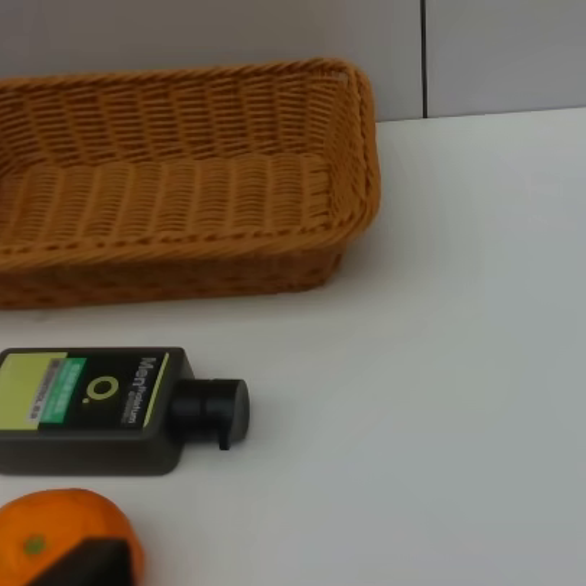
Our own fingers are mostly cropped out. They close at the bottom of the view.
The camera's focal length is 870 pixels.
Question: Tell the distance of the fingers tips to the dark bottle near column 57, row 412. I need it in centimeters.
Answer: 35.2 cm

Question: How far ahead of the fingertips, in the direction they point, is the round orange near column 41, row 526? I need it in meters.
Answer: 0.216 m

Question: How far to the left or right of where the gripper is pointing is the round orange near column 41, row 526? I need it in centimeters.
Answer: Left: 15.2 cm

